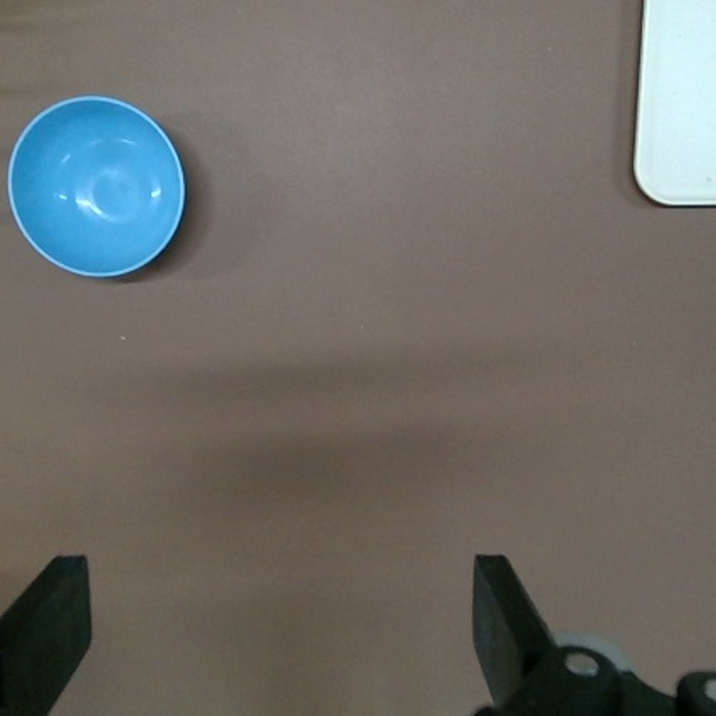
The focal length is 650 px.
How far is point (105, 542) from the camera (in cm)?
58.2
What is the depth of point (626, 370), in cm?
55.6
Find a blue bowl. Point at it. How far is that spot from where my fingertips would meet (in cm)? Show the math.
Where the fingertips would meet: at (283, 569), depth: about 16.4 cm
Blue bowl: at (96, 180), depth: about 52.5 cm
Ahead = object depth - fingertip depth = 52.5 - 16.4 = 36.1 cm
Right of the fingertips: about -17.4 cm
Down from the fingertips: about -17.8 cm
Total distance = sqrt(ahead^2 + right^2 + down^2) = sqrt(36.1^2 + (-17.4)^2 + (-17.8)^2) = 43.8 cm
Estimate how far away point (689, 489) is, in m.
0.57
